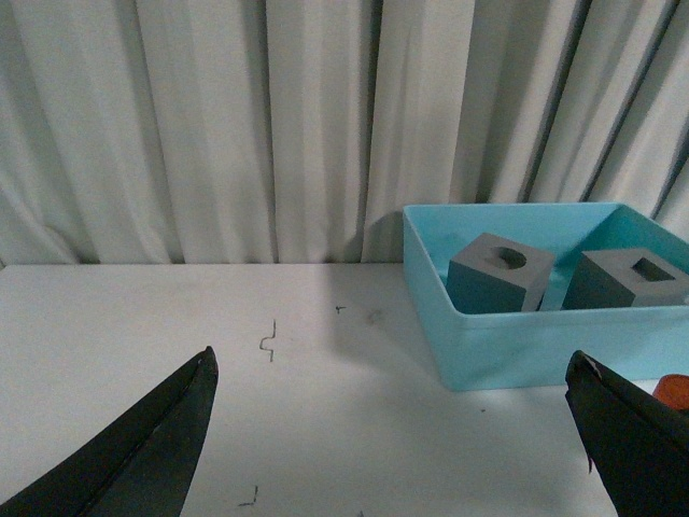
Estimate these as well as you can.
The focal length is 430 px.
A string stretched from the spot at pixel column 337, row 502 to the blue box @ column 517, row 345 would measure 21 cm.
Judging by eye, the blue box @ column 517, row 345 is 39 cm from the camera.
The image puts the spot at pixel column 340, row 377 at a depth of 44 cm.
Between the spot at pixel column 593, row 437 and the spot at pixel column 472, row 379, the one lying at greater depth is the spot at pixel column 472, row 379.
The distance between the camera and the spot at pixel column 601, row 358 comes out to 41 cm.
